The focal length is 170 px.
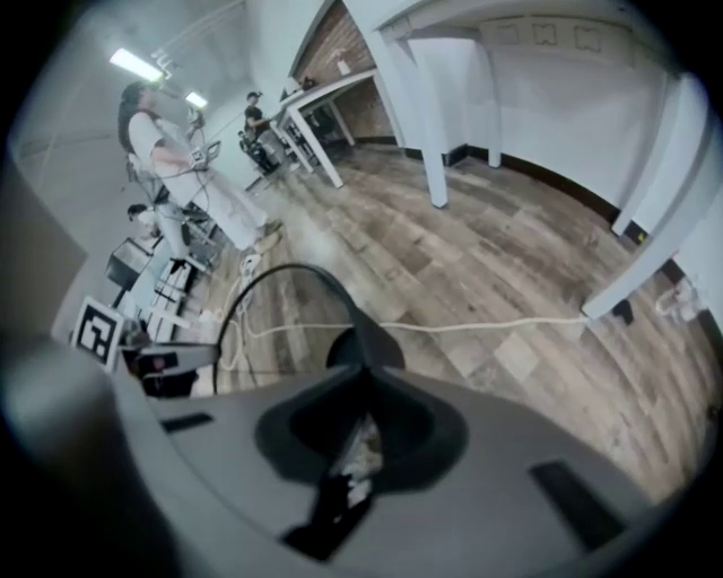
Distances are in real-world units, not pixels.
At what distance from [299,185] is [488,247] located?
2.196m

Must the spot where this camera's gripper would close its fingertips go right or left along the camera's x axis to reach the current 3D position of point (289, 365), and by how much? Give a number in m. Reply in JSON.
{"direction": "left", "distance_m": 0.310}

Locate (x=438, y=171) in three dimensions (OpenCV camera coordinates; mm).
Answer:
(304, -477, 593)

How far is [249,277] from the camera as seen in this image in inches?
46.32

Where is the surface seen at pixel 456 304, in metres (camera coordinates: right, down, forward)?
(0.293, 0.060, 0.503)

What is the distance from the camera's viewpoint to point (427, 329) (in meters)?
0.503

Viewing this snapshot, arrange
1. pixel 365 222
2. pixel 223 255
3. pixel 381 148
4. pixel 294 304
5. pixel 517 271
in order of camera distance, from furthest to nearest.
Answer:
pixel 223 255, pixel 381 148, pixel 365 222, pixel 294 304, pixel 517 271

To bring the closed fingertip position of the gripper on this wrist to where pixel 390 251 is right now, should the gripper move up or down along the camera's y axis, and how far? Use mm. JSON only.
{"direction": "up", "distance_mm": 203}

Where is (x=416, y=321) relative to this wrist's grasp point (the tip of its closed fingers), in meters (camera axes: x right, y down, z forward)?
(0.171, 0.063, 0.424)

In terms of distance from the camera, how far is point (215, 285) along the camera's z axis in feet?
4.900

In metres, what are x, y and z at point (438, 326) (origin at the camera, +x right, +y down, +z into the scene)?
(0.226, 0.128, 0.492)

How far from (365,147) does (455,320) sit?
2.203m

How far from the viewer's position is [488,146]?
0.684m

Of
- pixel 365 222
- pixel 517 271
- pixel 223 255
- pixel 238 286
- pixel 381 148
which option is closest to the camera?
pixel 517 271

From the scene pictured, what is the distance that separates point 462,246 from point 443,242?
79mm

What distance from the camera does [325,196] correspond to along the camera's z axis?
132.5cm

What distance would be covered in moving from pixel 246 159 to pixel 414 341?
6.594 metres

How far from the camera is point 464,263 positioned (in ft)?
1.831

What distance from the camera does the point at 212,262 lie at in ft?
6.603

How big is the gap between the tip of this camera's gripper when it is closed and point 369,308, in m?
0.518

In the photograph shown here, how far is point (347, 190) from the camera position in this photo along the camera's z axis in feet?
4.008

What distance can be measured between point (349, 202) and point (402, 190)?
1.218ft

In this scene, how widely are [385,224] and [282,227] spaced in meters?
1.019

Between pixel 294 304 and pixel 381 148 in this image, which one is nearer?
pixel 294 304

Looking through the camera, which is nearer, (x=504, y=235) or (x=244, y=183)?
(x=504, y=235)

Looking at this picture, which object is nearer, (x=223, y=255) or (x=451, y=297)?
(x=451, y=297)

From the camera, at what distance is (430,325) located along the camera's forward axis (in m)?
0.505
